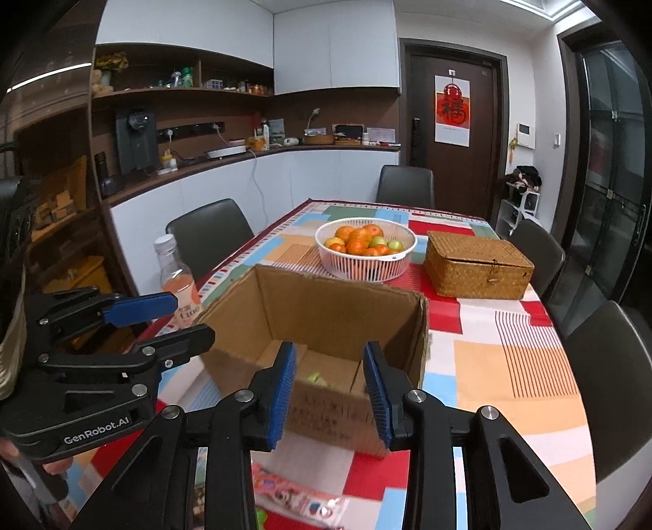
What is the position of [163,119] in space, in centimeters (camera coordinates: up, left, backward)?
(99.9, 102.9, -105.8)

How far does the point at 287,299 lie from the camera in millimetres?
350

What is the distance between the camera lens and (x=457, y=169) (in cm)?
197.2

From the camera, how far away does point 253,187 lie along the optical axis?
5.017 ft

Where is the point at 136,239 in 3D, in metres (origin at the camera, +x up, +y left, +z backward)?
(0.168, 0.788, -0.795)

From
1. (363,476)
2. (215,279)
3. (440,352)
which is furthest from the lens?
(215,279)

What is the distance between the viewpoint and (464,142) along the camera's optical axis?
180.5cm

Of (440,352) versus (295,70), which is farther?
(295,70)

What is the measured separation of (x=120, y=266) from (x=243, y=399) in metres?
1.147

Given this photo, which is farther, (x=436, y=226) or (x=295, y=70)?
(x=295, y=70)

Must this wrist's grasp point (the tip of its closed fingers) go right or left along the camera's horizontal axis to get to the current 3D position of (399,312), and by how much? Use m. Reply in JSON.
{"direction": "right", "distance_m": 0.083}

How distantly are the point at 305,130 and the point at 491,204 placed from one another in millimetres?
1835

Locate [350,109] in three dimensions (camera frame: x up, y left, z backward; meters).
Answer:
(1.484, -0.177, -1.801)

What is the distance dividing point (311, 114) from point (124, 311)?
2346 mm

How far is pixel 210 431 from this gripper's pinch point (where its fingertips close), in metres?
0.078

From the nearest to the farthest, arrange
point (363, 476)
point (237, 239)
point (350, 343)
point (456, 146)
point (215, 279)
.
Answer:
point (363, 476) < point (350, 343) < point (215, 279) < point (237, 239) < point (456, 146)

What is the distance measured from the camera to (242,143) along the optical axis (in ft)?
5.126

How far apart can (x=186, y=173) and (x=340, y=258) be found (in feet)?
3.121

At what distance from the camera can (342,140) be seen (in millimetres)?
1836

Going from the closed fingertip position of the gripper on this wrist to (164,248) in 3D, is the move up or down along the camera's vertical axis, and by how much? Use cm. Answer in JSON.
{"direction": "up", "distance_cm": 9.0}

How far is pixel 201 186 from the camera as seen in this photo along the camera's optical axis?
3.607 feet

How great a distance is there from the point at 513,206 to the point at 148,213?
2399mm

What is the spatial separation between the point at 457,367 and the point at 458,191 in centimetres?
224.1

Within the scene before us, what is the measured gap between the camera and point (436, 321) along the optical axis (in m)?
0.448

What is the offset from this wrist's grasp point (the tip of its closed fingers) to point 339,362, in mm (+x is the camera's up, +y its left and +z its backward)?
(-88, -13, -242)

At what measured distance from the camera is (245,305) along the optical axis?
32.9cm

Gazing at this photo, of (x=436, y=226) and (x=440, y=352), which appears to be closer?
(x=440, y=352)
